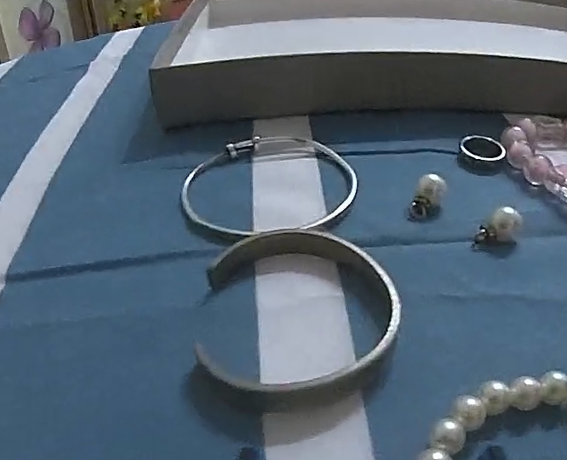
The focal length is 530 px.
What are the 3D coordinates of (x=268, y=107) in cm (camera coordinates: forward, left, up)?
(26.3, 0.9, 6.3)

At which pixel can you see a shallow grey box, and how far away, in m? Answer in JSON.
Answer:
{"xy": [427, 99], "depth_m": 0.258}

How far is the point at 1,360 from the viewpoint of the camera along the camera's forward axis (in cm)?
15.9

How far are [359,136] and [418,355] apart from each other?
12.9 centimetres

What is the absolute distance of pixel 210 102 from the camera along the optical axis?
261 millimetres

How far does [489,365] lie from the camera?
0.455ft

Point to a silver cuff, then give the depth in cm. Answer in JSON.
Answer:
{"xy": [385, 324], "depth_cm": 15.5}

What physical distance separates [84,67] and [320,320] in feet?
1.065

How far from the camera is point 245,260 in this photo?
18.2 cm

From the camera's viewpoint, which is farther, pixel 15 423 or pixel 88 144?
pixel 88 144

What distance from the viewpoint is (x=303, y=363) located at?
0.146m

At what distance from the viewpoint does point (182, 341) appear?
0.157m

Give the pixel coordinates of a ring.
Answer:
(483, 150)

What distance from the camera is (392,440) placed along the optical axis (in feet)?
0.407

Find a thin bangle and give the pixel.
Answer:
(189, 196)

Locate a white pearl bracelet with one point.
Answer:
[546, 388]

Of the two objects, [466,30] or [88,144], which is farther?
[466,30]

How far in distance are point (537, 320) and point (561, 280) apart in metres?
0.024

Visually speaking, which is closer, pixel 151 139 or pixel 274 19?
pixel 151 139

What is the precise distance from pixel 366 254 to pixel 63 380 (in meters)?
0.106

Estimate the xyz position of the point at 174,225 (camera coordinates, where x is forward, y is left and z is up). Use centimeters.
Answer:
(20.3, 4.3, 0.3)

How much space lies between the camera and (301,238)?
182 millimetres
